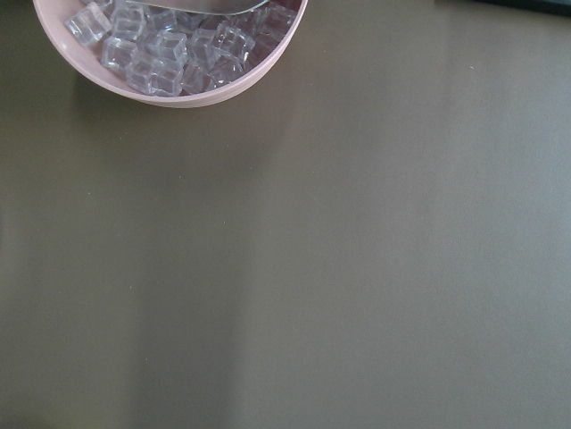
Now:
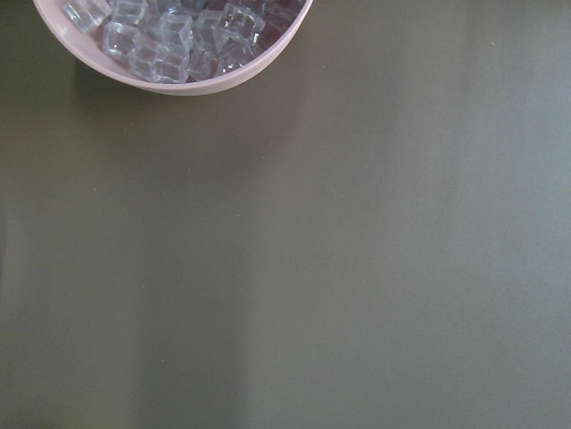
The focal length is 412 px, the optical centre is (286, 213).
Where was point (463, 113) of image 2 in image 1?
[442, 132]
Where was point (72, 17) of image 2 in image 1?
[74, 32]
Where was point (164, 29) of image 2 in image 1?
[160, 45]
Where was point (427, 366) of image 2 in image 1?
[404, 374]
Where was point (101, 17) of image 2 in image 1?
[101, 32]
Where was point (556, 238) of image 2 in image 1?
[529, 252]
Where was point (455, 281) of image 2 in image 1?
[432, 292]
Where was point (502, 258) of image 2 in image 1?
[477, 271]
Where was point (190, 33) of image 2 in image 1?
[184, 50]
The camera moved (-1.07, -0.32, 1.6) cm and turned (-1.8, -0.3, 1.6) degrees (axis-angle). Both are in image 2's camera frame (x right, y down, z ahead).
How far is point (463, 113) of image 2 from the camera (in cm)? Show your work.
Same point in image 1: (442, 132)
Lens distortion: small
With the camera's turn undone = (442, 132) rotated by (1.8, 0.3, -1.6) degrees = (443, 114)
Disparity in x = 443 - 463 = -20 px
Pixels from centre = 443 - 286 = 157 px
Depth = (focal length × move right - pixels from centre × move ahead) / disparity = (412 × (-1.07) - 157 × 1.6) / (-20) = (-440.84 - 251.2) / (-20) = -692.04 / (-20) = 34.6 cm
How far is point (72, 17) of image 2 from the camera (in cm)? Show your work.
Same point in image 1: (74, 32)
Lens distortion: small
With the camera's turn undone = (74, 32) rotated by (1.8, 0.3, -1.6) degrees = (69, 23)
Disparity in y = 23 - 17 = 6 px, too small to triangulate
Depth ≈ 29.2 cm
